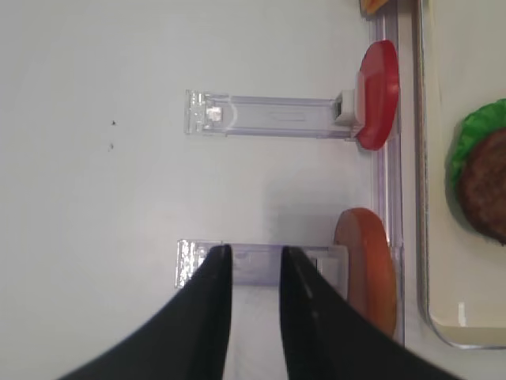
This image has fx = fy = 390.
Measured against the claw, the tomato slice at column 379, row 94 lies right.
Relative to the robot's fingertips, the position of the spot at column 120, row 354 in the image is lower.
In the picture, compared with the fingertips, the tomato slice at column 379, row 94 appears higher.
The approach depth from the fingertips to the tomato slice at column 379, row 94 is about 17.7 centimeters.
